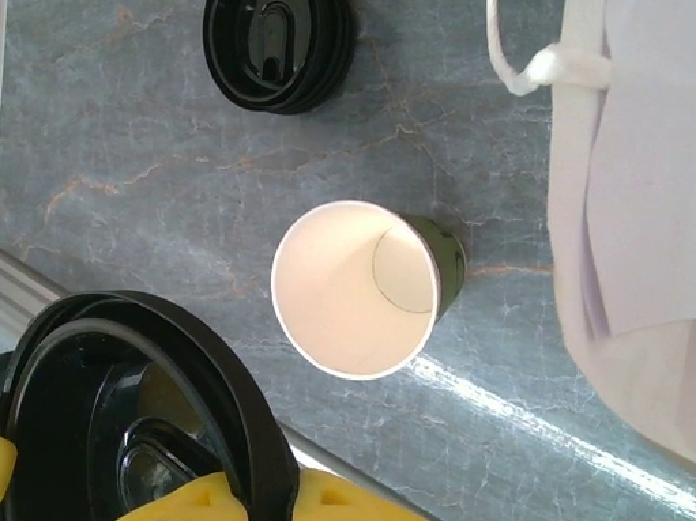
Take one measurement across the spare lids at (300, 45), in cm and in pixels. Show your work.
Actual size ≈ 9.6 cm
Edges: (203, 45), (354, 45)
Size in the image = 354 - 203 = 151 px
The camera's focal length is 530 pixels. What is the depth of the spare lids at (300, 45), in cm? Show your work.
Depth = focal length * actual size / size in the image = 530 * 9.6 / 151 = 33.7 cm
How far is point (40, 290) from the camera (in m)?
0.586
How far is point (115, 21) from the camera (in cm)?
45.7
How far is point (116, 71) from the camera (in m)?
0.467
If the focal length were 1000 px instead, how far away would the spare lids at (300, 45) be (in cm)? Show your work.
Depth = focal length * actual size / size in the image = 1000 * 9.6 / 151 = 63.6 cm
